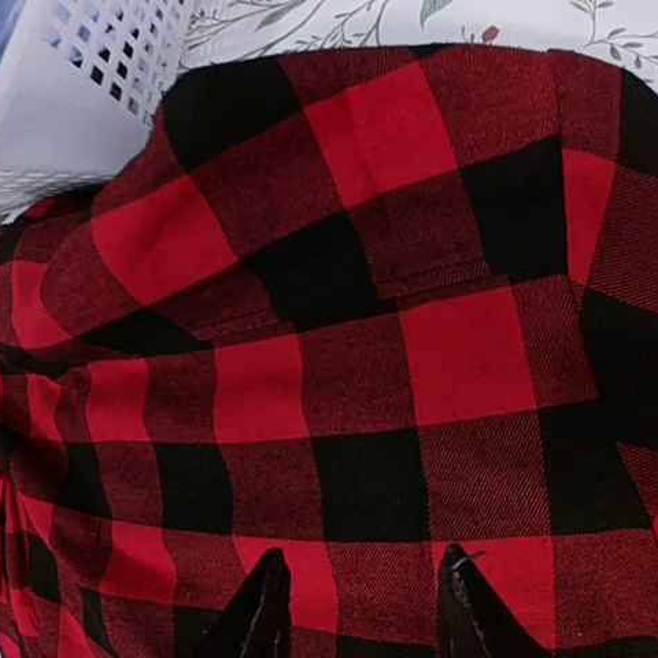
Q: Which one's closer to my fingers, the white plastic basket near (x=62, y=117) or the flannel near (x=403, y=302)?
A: The flannel.
